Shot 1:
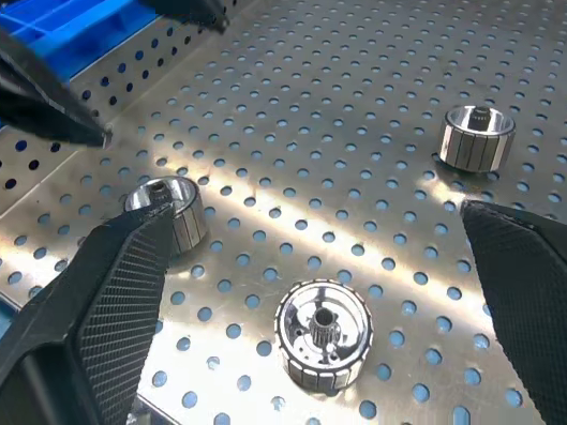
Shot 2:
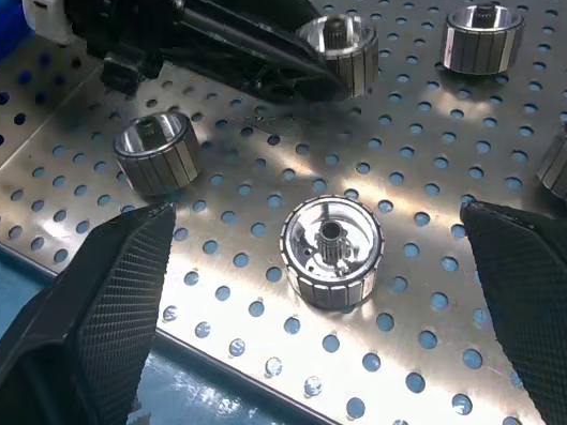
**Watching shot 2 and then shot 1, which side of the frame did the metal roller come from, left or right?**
left

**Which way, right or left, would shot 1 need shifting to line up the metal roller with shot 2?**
left

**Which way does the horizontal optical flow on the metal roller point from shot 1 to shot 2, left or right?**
left

